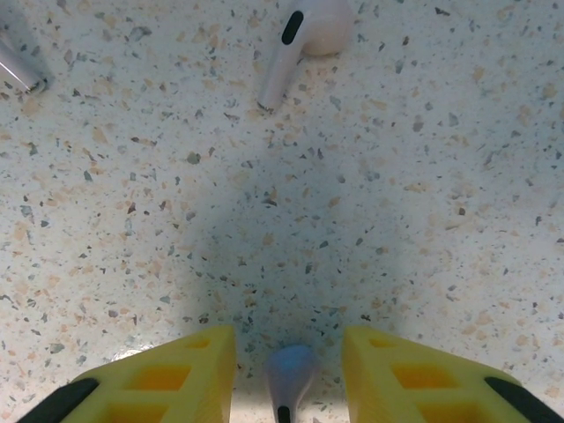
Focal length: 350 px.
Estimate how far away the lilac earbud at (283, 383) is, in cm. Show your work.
True size ≈ 1.2 cm
Opposite edges: (268, 383), (310, 383)
Size in pixels = 310 - 268 = 42 px
Distance = focal length * true size / size in pixels = 350 * 1.2 / 42 = 10.0 cm
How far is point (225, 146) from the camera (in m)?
0.096
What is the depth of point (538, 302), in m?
0.099
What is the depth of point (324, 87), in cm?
9.4
